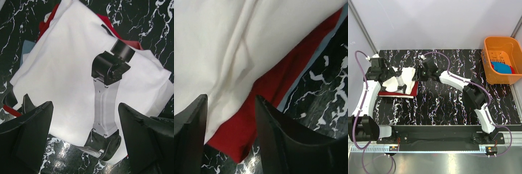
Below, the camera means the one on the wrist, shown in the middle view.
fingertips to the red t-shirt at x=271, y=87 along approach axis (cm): 1.8
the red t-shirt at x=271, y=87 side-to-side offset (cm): right: 3.5
